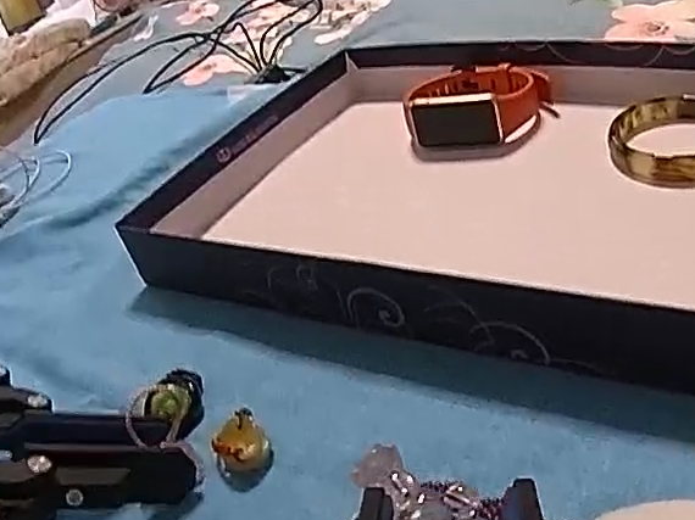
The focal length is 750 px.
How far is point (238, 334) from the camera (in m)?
0.278
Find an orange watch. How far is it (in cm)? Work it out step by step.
Pixel: (476, 107)
Endpoints: (405, 114), (550, 100)
Size in pixels = sqrt((550 - 405)^2 + (114 - 100)^2) = 146 px
True size ≈ 7.0 cm
Depth = focal length * true size / size in pixels = 750 * 7.0 / 146 = 36.0 cm
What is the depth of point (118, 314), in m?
0.313
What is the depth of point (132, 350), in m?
0.289
